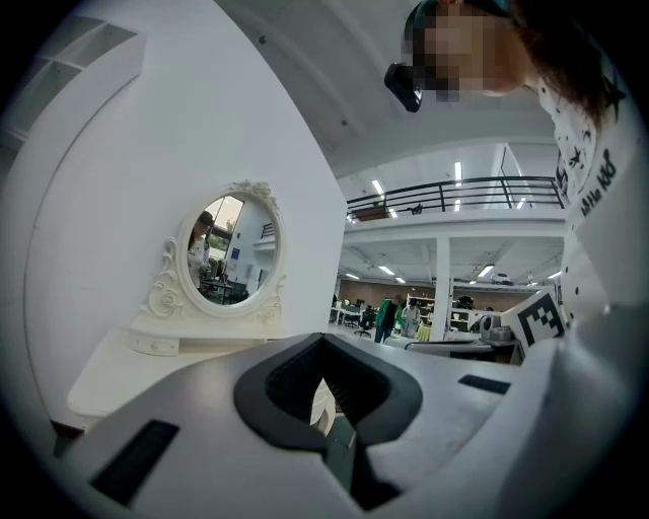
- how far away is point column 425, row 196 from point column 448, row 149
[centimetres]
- Around 187.2 cm.
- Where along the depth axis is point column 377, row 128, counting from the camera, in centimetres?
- Around 336.5 cm.
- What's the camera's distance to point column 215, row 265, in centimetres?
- Around 62.5 cm.
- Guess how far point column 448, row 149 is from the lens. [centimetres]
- Around 301.8 cm.
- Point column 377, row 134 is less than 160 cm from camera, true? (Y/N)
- N.
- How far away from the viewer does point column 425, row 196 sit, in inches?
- Around 124.6 in.
